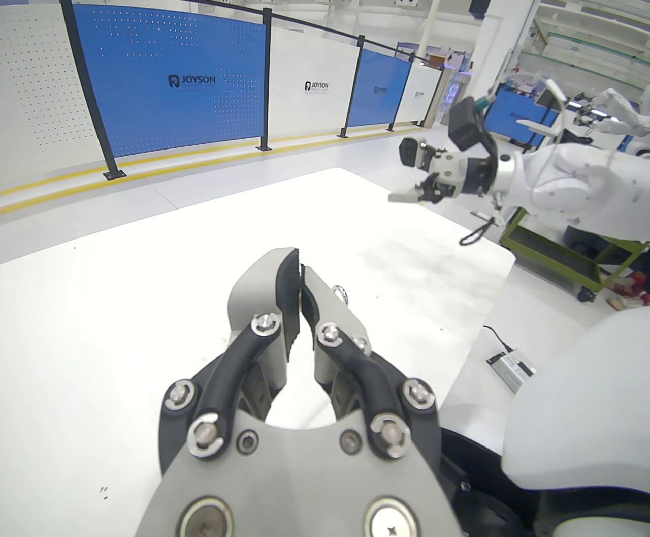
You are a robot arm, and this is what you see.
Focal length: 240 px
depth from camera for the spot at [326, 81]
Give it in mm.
Roughly 2724 mm from the viewpoint.

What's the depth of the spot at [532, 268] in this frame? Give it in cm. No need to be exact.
It's about 167 cm away.

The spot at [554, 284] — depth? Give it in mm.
Its depth is about 1585 mm.

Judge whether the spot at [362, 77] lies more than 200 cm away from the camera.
Yes.

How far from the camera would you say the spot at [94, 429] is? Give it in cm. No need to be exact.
Approximately 23 cm.

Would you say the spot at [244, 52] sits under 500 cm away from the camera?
Yes.

